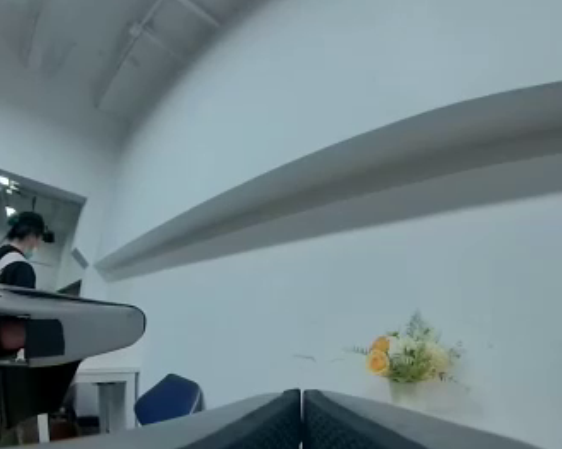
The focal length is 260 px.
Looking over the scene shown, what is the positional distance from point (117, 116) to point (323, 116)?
3.383 meters

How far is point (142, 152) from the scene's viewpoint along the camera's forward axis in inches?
80.43

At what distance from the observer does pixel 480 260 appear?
48.8cm

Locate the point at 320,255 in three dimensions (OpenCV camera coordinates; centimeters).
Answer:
(12.2, 9.5, 78.8)

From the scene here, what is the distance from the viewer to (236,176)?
2.950 ft

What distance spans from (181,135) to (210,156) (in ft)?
1.695

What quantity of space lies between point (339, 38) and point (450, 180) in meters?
0.621

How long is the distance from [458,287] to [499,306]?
4.00 inches

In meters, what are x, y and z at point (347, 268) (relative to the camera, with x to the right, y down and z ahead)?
(0.190, 0.125, 0.710)

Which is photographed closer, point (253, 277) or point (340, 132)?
point (340, 132)

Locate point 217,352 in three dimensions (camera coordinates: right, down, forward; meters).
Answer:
(-0.264, 0.513, 0.954)

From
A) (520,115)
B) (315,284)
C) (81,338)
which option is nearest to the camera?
(81,338)

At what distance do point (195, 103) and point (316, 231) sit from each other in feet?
3.990

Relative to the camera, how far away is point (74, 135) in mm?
2544

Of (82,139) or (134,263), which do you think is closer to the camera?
(134,263)

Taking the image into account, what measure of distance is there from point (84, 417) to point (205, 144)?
9.199ft

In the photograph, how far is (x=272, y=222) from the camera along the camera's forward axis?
0.979m

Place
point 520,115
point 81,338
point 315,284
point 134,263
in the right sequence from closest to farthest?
point 81,338
point 520,115
point 315,284
point 134,263

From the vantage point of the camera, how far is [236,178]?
0.895m

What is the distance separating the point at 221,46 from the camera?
1651mm

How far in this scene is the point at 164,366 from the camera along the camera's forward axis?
1201 millimetres

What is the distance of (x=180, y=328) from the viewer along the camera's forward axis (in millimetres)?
1190

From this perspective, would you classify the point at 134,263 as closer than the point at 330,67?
No
